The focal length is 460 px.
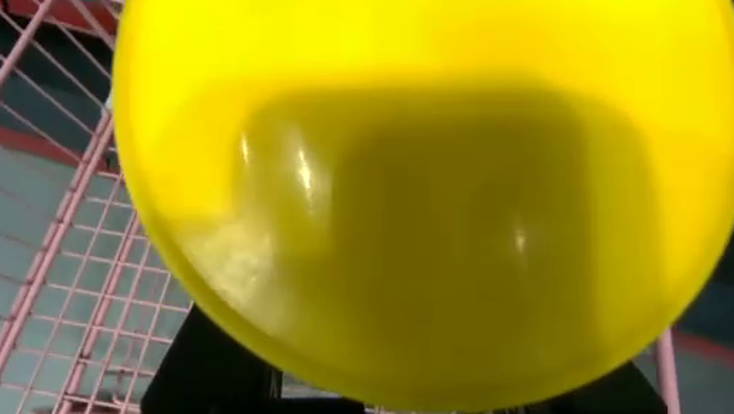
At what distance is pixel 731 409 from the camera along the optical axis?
2.954 feet

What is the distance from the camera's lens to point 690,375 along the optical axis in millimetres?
900

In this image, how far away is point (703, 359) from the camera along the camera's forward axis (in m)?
0.90

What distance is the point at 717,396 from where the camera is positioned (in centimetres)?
89.9
